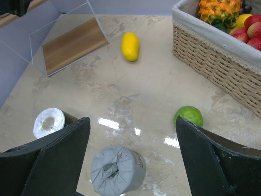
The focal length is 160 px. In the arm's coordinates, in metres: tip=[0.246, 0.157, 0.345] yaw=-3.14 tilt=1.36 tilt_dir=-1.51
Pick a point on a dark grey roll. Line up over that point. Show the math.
Dark grey roll: at (117, 170)
Where the gripper would land: (165, 161)
Gap right in the picture ≈ -0.099 m
Gap up in the picture ≈ -0.028 m
Picture right, in the arm's axes = (cos(yaw), sin(yaw)) = (cos(-3.14), sin(-3.14)) = (-1.000, -0.002)
Picture up, in the arm's axes = (-sin(yaw), cos(yaw)) = (0.002, -1.000)
Move = gap right × picture right + gap up × picture up = -0.099 × (-1.000, -0.002) + (-0.028) × (0.002, -1.000) = (0.099, 0.028) m
Goal = tip + move = (0.246, 0.157) + (0.099, 0.028) = (0.345, 0.185) m
Distance to move = √(0.099² + 0.028²) = 0.103 m
Lined up already (within 0.02 m)? 0.103 ≥ 0.02, so no
